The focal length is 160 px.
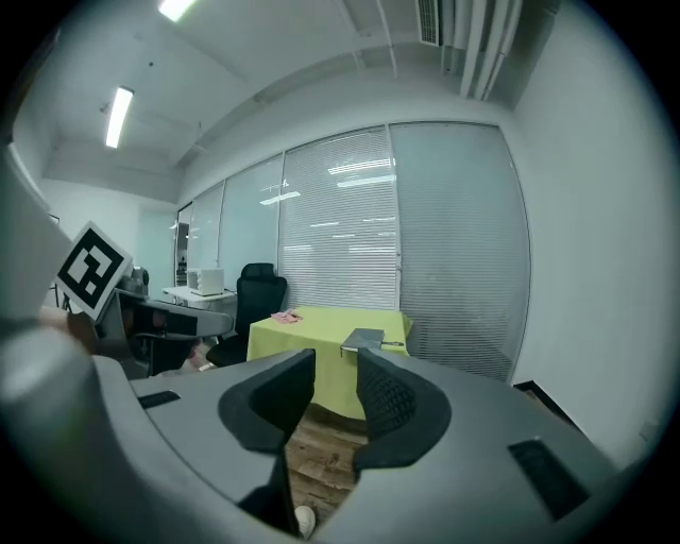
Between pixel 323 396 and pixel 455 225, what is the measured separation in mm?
1315

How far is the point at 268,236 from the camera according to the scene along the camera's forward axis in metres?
1.487

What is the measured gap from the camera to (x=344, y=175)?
1243mm

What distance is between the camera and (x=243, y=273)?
1.324m

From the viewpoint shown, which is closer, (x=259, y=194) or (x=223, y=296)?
(x=223, y=296)

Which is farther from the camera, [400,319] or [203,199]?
[203,199]

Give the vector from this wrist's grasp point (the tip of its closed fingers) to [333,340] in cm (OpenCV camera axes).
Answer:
(-2.2, 24.3, 52.8)

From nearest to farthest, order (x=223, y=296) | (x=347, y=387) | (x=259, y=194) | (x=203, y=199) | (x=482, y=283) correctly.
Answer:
(x=347, y=387), (x=482, y=283), (x=223, y=296), (x=259, y=194), (x=203, y=199)

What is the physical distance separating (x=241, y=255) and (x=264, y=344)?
1250mm

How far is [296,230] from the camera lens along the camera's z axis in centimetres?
138.2

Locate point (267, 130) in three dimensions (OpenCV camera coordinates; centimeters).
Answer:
(-92.5, -177.3, 155.2)

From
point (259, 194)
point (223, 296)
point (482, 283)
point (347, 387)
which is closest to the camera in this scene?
point (347, 387)

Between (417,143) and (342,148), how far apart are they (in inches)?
25.42

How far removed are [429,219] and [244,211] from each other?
1856mm

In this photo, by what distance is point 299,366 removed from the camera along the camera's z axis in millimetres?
85

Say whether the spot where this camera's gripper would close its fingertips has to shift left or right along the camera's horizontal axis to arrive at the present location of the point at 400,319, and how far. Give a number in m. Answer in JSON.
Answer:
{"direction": "right", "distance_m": 0.364}

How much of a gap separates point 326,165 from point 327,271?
3.148 ft

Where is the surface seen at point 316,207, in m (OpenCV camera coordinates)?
(-0.206, -0.533, 1.323)

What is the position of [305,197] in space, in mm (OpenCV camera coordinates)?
(-312, -655, 1360)

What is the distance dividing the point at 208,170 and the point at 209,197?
600 millimetres

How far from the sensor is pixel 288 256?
1.406 m

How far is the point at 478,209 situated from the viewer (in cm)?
90.1

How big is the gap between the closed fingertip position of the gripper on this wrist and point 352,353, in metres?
0.566

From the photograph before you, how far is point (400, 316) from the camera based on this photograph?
0.962 metres

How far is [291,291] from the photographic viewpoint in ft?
4.559

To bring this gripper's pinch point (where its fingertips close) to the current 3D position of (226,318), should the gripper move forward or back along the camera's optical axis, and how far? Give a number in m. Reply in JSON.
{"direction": "forward", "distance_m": 0.049}

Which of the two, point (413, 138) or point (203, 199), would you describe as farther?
point (203, 199)
